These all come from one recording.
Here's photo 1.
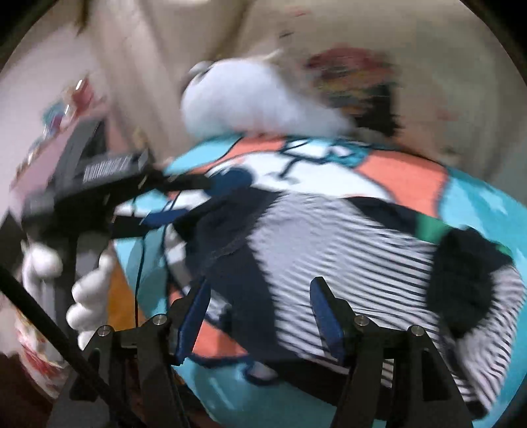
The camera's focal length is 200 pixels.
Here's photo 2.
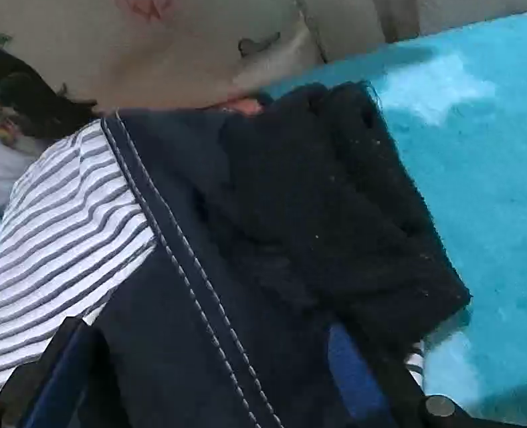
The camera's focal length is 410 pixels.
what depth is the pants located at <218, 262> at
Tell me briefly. Roughly 11.7 cm from the viewpoint.
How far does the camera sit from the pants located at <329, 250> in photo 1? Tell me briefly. 15.2 cm.
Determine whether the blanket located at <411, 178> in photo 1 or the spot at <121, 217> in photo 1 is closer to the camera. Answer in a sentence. The spot at <121, 217> in photo 1 is closer to the camera.
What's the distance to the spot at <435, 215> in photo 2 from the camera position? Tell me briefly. Roughly 14.5 cm.
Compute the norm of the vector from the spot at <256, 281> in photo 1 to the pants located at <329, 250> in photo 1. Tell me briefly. approx 6.1 cm
